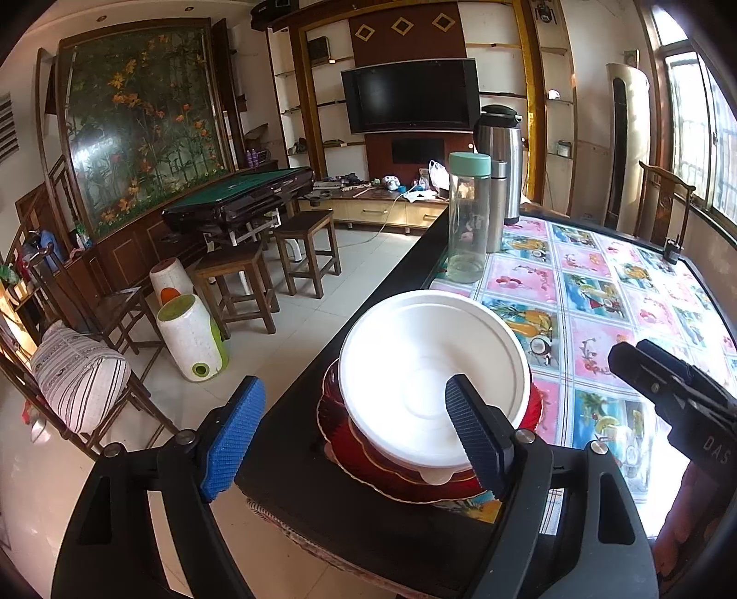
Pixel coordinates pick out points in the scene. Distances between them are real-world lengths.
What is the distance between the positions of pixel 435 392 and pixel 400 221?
2.343 metres

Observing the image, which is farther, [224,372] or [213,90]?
[213,90]

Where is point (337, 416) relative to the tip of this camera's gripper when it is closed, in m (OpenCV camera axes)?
(-0.014, 0.065, 0.102)

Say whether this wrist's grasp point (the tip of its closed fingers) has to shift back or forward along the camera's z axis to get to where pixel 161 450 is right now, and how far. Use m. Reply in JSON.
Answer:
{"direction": "back", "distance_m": 0.070}

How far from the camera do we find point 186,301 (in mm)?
1255

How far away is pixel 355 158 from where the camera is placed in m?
2.715

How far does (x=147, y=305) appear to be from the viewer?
4.227 ft

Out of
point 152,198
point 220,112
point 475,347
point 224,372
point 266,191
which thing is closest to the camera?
point 475,347

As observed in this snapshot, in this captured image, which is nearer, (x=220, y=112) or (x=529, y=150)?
(x=529, y=150)

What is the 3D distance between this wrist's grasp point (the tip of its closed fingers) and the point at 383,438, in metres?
0.065

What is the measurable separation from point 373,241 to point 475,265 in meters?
2.010

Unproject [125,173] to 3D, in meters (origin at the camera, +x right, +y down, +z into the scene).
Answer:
(-2.104, -1.186, 1.784)

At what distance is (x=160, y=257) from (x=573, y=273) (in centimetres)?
295.7

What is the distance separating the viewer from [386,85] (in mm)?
1963

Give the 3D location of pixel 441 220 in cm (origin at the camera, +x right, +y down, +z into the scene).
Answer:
(22.2, -20.7, 67.8)

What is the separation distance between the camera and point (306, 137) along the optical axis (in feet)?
8.749

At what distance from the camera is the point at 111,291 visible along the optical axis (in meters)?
1.826

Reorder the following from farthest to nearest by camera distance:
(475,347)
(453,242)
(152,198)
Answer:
1. (152,198)
2. (453,242)
3. (475,347)

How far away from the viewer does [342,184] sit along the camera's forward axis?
2.759 metres

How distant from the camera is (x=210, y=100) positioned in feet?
7.561

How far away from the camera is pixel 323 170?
290.5cm

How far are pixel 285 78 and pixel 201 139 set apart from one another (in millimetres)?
1138

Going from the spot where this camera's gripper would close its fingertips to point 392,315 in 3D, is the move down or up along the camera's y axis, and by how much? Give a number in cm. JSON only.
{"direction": "up", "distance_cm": 2.4}

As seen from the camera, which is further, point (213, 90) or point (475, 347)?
point (213, 90)

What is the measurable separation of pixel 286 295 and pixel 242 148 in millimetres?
2273

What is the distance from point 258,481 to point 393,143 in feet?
9.162

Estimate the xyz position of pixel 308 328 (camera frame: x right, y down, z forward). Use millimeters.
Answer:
(-247, 147, 1545)
